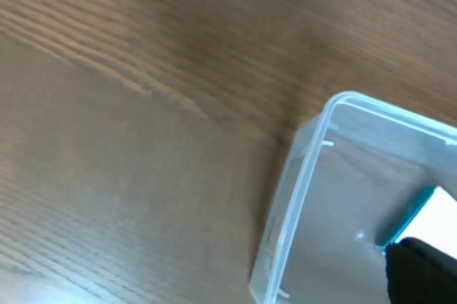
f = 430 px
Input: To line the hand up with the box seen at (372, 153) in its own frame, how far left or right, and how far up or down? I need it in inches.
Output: Right: 7.0 inches, down: 5.7 inches
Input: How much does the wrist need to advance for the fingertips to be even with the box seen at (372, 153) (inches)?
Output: 10.8 inches
